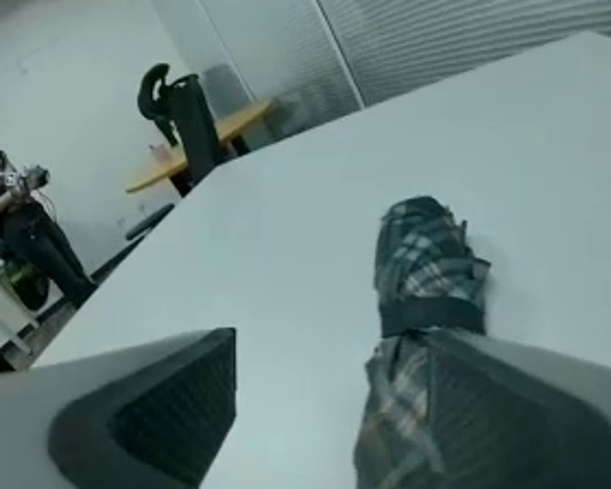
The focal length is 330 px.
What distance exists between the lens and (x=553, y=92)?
1.125 ft

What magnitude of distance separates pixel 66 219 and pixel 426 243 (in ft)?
10.721

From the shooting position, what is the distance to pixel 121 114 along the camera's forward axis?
2.520 metres

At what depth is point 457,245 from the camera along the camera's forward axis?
0.654 ft

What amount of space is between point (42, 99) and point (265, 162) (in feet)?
9.121

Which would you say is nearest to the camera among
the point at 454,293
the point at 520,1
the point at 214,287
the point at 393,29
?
the point at 454,293

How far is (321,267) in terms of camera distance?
0.338 meters

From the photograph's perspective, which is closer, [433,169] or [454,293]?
[454,293]

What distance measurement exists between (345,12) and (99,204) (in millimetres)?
2695

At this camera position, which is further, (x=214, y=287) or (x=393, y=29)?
(x=393, y=29)

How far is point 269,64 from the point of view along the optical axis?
1549 mm

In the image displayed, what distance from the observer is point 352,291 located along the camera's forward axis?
0.292m

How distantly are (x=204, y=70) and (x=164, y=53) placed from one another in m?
0.535

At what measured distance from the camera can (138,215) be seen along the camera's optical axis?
2.898 meters

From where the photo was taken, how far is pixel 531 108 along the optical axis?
1.137 ft

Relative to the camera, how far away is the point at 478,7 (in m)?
0.603

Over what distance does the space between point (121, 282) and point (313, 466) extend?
20.03 inches

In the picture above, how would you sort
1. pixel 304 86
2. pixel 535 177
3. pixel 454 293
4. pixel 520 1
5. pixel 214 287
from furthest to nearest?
pixel 304 86 → pixel 520 1 → pixel 214 287 → pixel 535 177 → pixel 454 293

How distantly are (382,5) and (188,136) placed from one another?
2.399 feet

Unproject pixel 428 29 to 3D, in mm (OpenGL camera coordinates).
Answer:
(349, 599, -760)

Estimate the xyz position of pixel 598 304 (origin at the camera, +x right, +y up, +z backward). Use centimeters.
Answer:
(17.6, -4.7, -16.3)

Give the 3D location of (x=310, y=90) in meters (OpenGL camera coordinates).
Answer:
(0.017, 0.718, -1.435)

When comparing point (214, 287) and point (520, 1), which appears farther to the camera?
point (520, 1)
